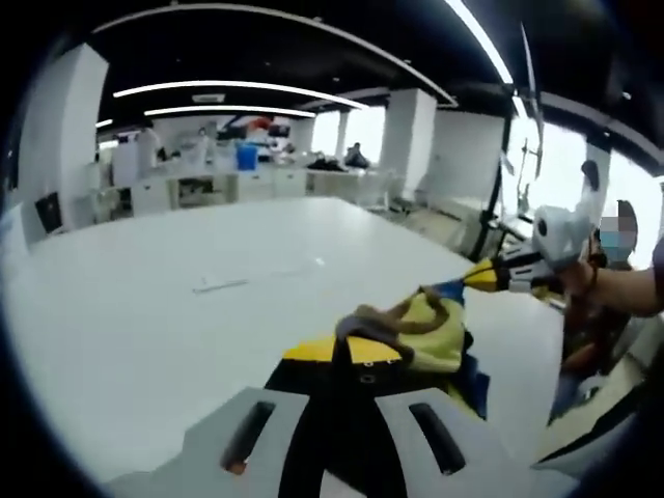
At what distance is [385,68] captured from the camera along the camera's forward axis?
10.074ft

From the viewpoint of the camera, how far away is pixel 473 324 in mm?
357

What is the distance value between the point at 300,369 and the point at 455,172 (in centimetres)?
506.1

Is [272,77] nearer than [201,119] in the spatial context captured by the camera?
Yes

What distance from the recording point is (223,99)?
4.42 m

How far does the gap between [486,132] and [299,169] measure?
395.5 cm

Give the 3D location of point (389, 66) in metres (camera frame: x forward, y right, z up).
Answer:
(2.950, 0.894, 3.237)

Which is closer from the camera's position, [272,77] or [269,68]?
[269,68]

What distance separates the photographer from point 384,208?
2.68 metres

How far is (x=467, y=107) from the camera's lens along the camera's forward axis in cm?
355.4

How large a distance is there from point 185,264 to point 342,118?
6.12 meters

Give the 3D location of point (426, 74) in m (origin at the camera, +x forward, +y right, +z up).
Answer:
(2.806, 1.538, 3.042)

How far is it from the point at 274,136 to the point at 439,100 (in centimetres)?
397.3

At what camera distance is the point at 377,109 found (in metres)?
4.71

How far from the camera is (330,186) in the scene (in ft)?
10.30

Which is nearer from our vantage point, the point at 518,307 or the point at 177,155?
the point at 518,307

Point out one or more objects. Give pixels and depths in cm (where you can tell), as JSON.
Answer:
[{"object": "white table", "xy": [156, 311], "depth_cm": 26.9}, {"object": "yellow garment", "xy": [431, 327]}]

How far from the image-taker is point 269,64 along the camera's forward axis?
3.05 m
